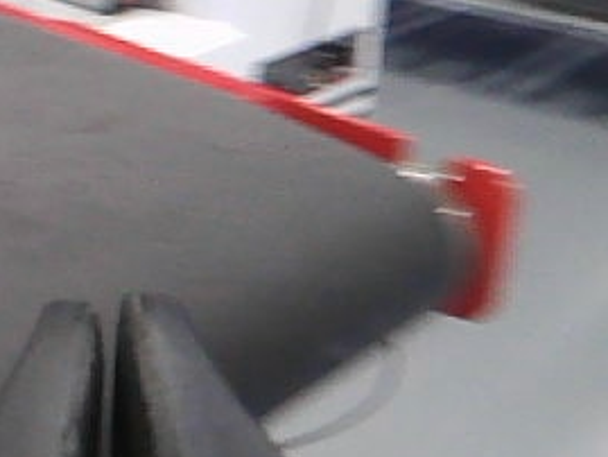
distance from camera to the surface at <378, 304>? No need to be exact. 25 in
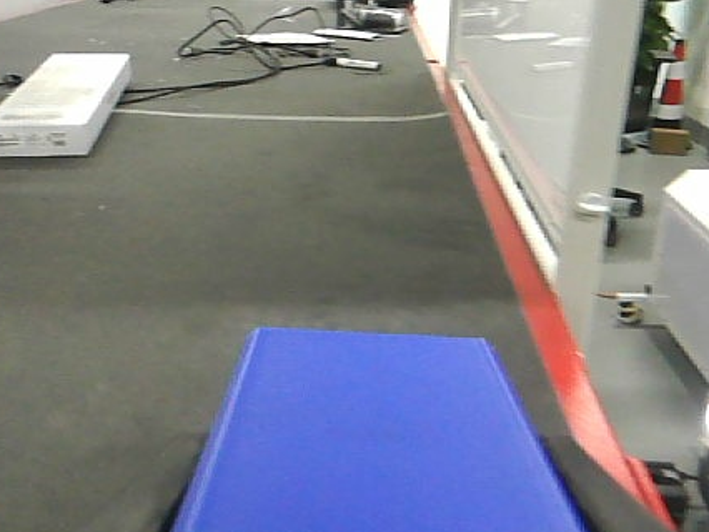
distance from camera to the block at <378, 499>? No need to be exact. 4 in
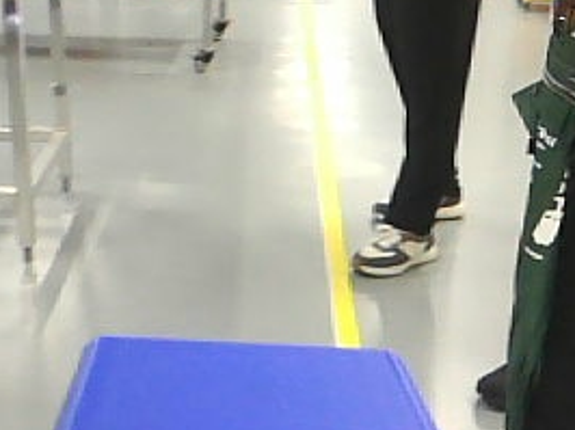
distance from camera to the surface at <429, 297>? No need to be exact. 104 in
